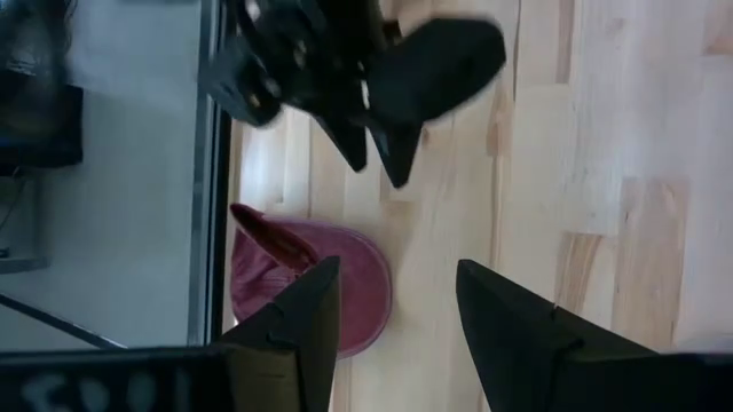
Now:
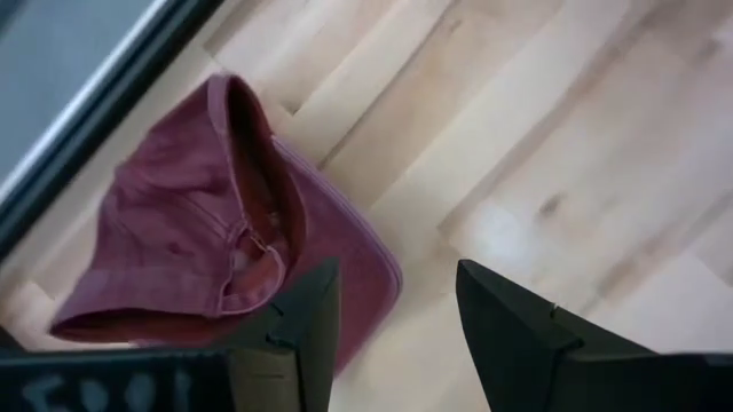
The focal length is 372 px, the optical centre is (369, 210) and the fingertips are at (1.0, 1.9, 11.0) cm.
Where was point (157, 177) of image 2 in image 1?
[245, 278]
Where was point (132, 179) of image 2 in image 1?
[235, 286]
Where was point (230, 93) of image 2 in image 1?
[234, 211]
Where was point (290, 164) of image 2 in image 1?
[287, 225]
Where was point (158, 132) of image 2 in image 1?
[235, 257]
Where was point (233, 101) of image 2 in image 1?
[236, 213]
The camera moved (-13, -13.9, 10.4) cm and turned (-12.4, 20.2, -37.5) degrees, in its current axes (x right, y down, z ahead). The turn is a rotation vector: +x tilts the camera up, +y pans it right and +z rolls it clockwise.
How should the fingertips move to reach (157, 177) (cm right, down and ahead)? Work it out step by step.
Same point in image 1: (245, 278)
Lens distortion: small
Without the rotation = (245, 278) rotated by (12.4, -20.2, 37.5) degrees = (87, 49)
Parallax in y = 49 - 177 = -128 px
Pixels from centre = 49 - 210 = -161 px
Depth = (focal length · move down - pixels from centre · move ahead) / parallax = (372 · (-13.9) - (-161) · 10.4) / (-128) = (-5170.8 - (-1674.4)) / (-128) = -3496.4 / (-128) = 27.3 cm
Right of the camera = (x - centre x) · depth / focal length = (157 - 369) · 27.3 / 372 = -15.6 cm
Down from the camera = (y - centre y) · depth / focal length = (177 - 210) · 27.3 / 372 = -2.4 cm
Offset = (right, down, depth) - fingertips = (-15.6, -2.4, 27.3) - (1.0, 1.9, 11.0) = (-16.6, -4.3, 16.3) cm
If I closed now, would that point be between the fingertips? no
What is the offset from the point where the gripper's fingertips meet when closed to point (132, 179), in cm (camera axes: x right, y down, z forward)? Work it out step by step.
Same point in image 1: (235, 286)
Lens distortion: small
Without the rotation = (235, 286) rotated by (12.4, -20.2, 37.5) degrees = (68, 48)
Parallax in y = 48 - 179 = -131 px
Pixels from centre = 48 - 210 = -162 px
Depth = (focal length · move down - pixels from centre · move ahead) / parallax = (372 · (-13.9) - (-162) · 10.4) / (-131) = (-5170.8 - (-1684.8)) / (-131) = -3486 / (-131) = 26.6 cm
Right of the camera ≈ -17.2 cm
Down from the camera ≈ -2.3 cm
Offset = (right, down, depth) - fingertips = (-17.2, -2.3, 26.6) - (1.0, 1.9, 11.0) = (-18.2, -4.2, 15.6) cm
If I closed now, would that point be between the fingertips? no
